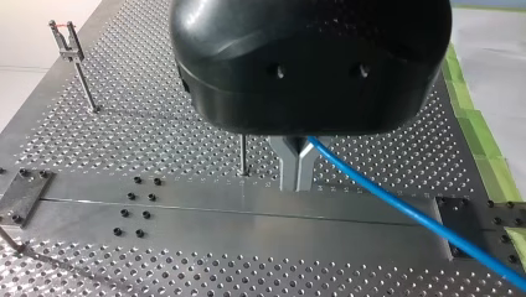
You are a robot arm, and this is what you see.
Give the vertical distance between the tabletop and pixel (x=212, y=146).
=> 0.0 cm
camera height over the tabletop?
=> 45.2 cm
